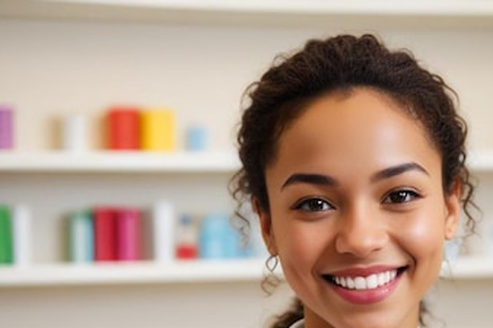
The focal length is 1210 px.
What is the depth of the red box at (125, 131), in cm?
318.4
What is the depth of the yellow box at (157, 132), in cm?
320.3
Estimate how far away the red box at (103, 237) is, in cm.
318.0
